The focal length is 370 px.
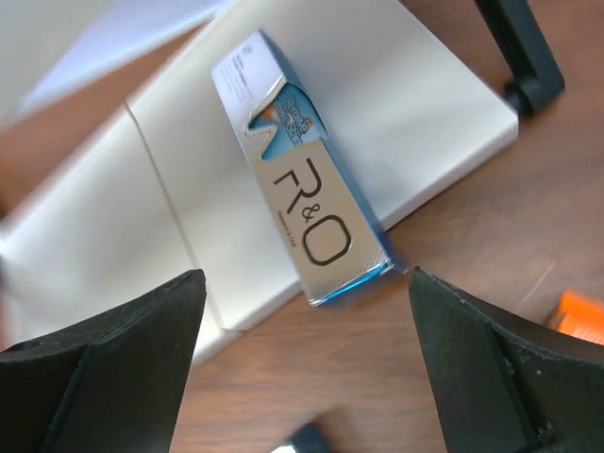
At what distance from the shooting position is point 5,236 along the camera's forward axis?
1.302ft

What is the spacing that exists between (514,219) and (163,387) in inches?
8.02

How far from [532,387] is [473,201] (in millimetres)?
178

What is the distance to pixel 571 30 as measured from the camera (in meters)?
0.222

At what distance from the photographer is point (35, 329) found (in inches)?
13.78

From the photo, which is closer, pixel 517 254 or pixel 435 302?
pixel 435 302

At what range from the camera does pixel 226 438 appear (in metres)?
0.272

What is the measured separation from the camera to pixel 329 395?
0.245 metres

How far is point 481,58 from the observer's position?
0.789 ft

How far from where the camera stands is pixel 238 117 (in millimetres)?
238

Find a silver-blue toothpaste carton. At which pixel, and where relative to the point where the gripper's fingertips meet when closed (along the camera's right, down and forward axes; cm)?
[304,215], offset (-0.1, -2.7, 5.1)

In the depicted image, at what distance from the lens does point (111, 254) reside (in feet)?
1.063

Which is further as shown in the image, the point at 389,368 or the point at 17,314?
the point at 17,314

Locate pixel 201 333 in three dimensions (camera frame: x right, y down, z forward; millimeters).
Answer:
(-78, 73, 268)

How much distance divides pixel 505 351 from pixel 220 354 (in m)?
0.247

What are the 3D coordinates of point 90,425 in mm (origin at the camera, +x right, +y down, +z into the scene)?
(-44, 38, 73)

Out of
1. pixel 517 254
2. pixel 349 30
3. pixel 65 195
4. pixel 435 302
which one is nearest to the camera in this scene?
pixel 435 302

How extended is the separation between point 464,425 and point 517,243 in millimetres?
148
